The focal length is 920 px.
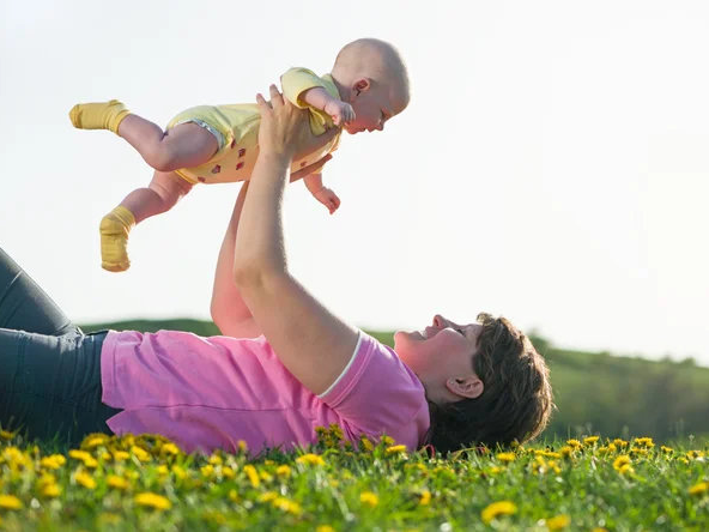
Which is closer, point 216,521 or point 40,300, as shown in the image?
point 216,521

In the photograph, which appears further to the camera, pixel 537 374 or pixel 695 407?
pixel 695 407

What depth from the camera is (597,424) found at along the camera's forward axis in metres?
13.8

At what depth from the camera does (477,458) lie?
3.69 meters

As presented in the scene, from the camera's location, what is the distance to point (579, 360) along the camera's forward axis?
14.9 metres

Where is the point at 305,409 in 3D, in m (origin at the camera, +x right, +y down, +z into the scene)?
(-0.19, 0.57, 3.70)

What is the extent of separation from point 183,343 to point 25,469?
1285mm

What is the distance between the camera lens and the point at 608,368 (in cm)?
1480

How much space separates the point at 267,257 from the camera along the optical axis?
3.38 meters

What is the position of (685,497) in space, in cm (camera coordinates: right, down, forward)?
(108, 76, 302)

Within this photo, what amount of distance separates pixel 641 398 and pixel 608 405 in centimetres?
77

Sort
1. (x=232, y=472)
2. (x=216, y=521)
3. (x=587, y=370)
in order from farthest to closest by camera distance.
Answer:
(x=587, y=370)
(x=232, y=472)
(x=216, y=521)

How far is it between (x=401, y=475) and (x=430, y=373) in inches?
35.2

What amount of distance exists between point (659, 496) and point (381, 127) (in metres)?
2.22

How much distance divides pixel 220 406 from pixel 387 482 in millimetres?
961

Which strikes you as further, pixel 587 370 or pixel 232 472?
pixel 587 370

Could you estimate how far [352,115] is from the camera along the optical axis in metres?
3.90

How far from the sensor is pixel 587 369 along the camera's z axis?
14.7m

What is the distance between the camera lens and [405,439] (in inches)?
150

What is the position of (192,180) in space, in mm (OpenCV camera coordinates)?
(-797, -421, 4532)

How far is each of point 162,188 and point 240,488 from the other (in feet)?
7.51

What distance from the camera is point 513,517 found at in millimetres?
2609

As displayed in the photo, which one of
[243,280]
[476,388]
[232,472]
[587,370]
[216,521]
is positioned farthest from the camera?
[587,370]
